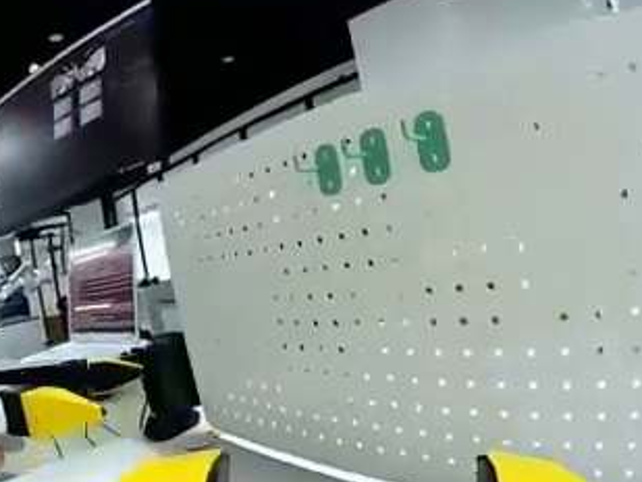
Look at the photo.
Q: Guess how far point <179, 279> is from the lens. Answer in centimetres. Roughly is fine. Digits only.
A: 58
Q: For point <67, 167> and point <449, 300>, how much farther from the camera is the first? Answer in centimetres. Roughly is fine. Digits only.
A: 47
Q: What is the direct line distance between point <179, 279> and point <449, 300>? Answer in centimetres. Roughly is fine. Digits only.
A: 39
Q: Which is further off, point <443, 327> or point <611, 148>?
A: point <443, 327>
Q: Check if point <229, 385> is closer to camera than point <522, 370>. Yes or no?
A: no
